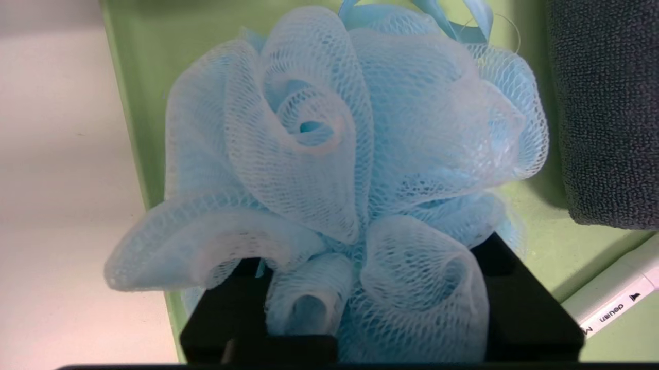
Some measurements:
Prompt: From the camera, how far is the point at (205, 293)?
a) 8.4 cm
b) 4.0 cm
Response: a

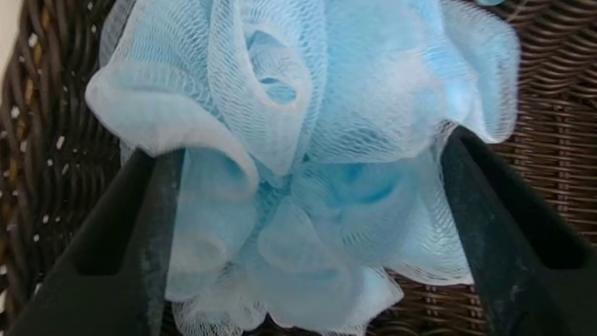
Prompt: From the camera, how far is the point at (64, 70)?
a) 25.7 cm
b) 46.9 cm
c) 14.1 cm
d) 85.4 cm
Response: c

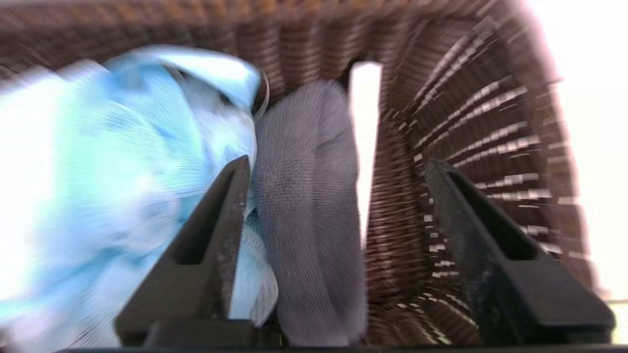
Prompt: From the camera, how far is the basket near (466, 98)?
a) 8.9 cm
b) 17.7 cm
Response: b

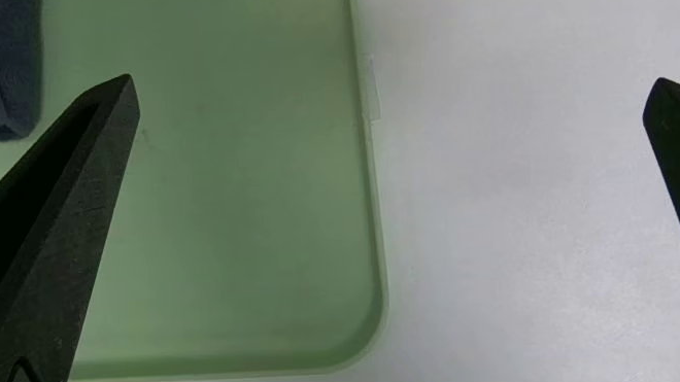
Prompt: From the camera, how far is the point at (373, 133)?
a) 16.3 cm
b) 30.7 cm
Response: b

